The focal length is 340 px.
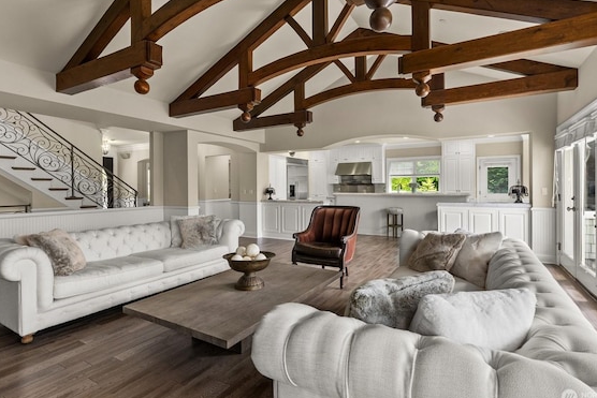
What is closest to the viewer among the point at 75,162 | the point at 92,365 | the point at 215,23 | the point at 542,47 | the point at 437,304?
the point at 437,304

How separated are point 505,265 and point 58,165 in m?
7.38

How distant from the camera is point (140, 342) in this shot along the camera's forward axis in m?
2.73

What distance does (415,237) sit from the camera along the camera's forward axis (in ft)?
11.4

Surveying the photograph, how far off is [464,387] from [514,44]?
3.19 m

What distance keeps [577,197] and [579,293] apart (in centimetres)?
130

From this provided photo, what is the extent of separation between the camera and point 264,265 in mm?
2682

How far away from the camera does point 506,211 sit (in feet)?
18.2

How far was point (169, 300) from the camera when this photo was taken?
2.47 m

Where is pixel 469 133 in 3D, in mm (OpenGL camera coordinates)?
(3021, 1162, -5911)

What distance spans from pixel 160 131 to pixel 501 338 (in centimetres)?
607

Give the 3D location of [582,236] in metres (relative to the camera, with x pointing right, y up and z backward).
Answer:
(3.55, -0.46, -4.24)

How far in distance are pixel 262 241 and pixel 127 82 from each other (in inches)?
172

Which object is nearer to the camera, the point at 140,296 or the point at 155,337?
the point at 155,337

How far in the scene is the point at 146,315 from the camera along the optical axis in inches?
87.4

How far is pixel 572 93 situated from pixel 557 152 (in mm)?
984

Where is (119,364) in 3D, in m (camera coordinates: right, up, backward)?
(-1.26, -1.16, -2.41)

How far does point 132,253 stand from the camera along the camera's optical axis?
13.1ft

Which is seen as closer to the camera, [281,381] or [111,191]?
[281,381]

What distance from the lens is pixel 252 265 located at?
2622 mm

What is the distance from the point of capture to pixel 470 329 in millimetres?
1179

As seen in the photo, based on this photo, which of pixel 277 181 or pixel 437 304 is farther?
pixel 277 181

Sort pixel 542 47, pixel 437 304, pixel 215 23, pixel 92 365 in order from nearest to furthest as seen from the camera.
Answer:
pixel 437 304, pixel 92 365, pixel 542 47, pixel 215 23
